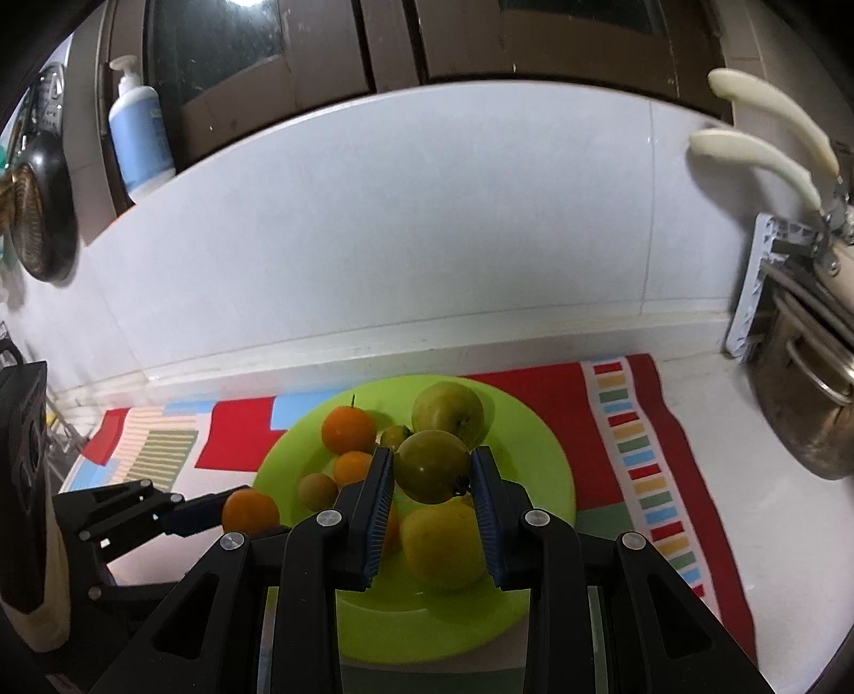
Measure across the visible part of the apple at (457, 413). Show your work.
Physical span ≈ 5.1 cm
Edge pixels: (414, 400), (486, 423)
Span in the image = √((486 - 414)² + (423 - 400)²) = 76 px
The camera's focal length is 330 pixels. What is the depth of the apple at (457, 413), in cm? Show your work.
Depth = focal length × physical span / span in the image = 330 × 5.1 / 76 = 22.1 cm
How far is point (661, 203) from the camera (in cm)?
19.8
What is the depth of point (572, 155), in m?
0.186
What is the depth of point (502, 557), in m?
0.070
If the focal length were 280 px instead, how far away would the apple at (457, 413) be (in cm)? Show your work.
Depth = focal length × physical span / span in the image = 280 × 5.1 / 76 = 18.8 cm
